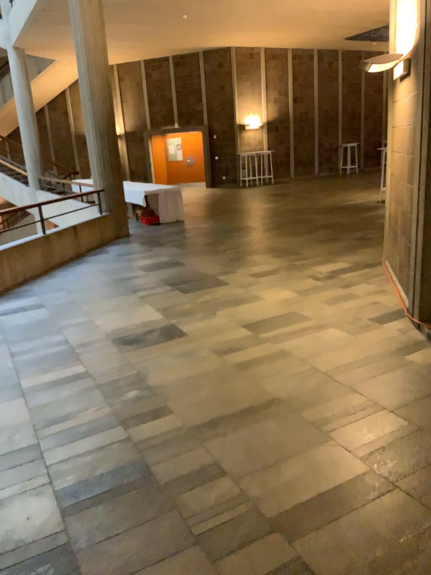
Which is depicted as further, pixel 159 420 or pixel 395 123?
pixel 395 123

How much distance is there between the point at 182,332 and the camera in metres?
4.14

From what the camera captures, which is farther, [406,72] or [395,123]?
[395,123]

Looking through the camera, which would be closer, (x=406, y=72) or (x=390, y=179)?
(x=406, y=72)

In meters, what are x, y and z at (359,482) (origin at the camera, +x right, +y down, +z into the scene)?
(0.66, 0.92, 2.20)

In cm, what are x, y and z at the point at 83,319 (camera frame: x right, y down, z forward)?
(-127, 37, 466)

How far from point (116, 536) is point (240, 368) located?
1.60m

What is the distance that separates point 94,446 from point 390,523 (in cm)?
152

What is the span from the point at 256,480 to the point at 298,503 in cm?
24

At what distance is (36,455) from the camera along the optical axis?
2.58m

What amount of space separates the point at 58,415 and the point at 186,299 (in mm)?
2240

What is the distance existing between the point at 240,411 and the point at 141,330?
163cm

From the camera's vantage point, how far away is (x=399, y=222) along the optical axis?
4594mm

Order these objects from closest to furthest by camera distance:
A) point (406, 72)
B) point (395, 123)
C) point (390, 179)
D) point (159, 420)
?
point (159, 420), point (406, 72), point (395, 123), point (390, 179)

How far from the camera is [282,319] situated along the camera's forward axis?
430cm

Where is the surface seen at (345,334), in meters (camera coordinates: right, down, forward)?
(1.05, 0.43, 3.86)

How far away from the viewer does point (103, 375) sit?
11.3 feet

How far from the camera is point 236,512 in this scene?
6.81 ft

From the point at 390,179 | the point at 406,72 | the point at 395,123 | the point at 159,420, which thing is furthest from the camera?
the point at 390,179

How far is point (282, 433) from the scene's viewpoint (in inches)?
103

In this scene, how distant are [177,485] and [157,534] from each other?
30cm

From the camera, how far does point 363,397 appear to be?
2908mm

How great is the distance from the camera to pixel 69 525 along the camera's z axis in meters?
2.08
